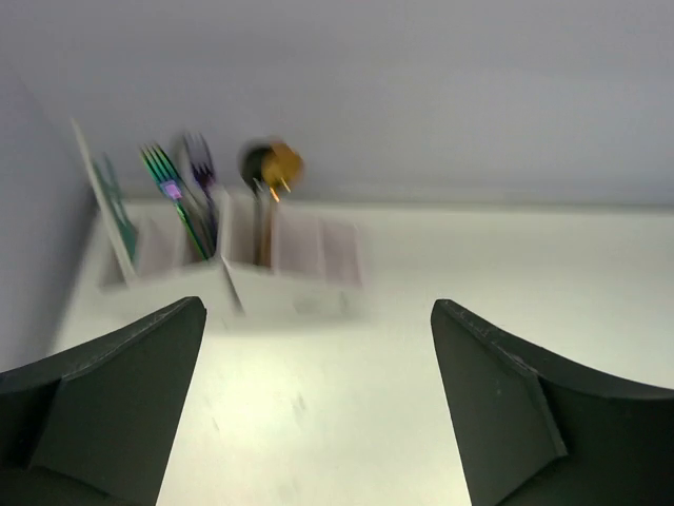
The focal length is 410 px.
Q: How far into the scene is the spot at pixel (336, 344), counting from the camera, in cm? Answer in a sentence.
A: The camera sees the spot at pixel (336, 344) at a depth of 50.1 cm.
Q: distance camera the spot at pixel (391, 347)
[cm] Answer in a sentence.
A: The spot at pixel (391, 347) has a depth from the camera of 50.2 cm.
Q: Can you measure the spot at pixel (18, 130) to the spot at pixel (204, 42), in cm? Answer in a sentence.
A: The straight-line distance between the spot at pixel (18, 130) and the spot at pixel (204, 42) is 23.8 cm.
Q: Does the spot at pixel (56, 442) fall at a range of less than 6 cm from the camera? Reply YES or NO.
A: NO.
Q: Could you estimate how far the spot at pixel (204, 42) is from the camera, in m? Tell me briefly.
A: The spot at pixel (204, 42) sits 0.427 m from the camera.
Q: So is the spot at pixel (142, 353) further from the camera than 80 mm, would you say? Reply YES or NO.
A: YES.
